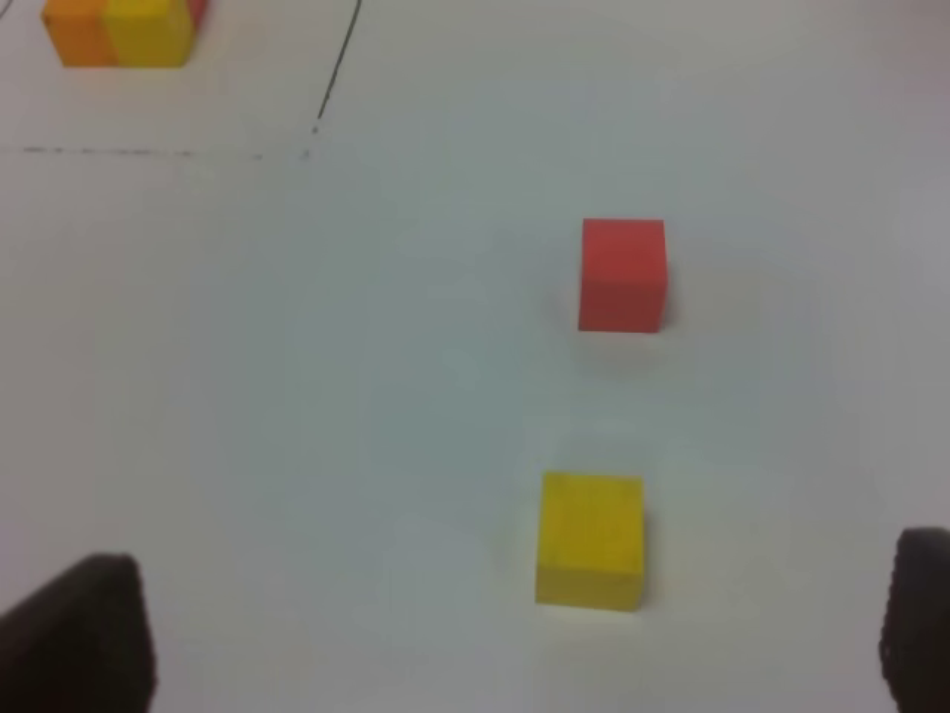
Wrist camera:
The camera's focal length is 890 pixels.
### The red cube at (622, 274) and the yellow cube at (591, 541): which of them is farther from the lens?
The red cube, by depth.

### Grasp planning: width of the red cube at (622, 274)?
About 0.041 m.

